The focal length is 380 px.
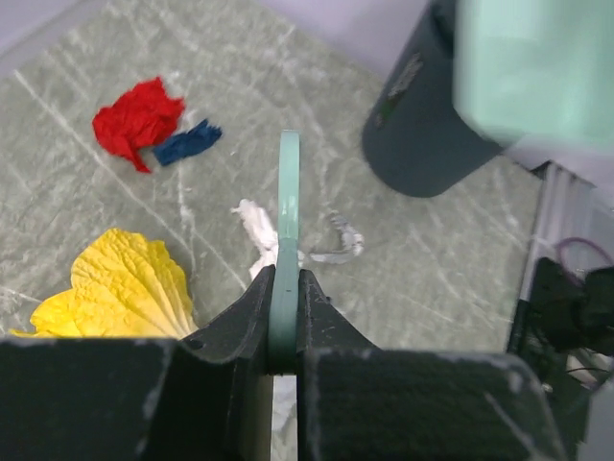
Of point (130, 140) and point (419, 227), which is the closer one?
point (130, 140)

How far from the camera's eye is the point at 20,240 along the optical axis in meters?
0.38

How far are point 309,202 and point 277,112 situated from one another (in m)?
0.14

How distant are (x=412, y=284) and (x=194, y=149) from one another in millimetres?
324

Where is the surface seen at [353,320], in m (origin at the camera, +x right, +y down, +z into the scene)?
(0.056, 0.103, 0.445)

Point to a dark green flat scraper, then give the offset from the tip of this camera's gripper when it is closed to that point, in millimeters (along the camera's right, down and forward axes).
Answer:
(286, 206), offset (-3, -29, 22)

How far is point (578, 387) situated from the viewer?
0.48 meters

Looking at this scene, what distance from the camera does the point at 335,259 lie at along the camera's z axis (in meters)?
0.47

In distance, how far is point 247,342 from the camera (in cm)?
7.5

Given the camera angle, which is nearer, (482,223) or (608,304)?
(608,304)

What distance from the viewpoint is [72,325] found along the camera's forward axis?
28.3 centimetres

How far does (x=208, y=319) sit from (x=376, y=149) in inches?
12.00

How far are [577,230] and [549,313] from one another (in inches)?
7.62

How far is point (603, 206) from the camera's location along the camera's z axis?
63.1 centimetres

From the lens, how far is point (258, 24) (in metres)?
0.58

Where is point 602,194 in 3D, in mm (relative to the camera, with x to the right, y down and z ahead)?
(511, -66, 640)

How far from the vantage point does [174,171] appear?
45.6cm
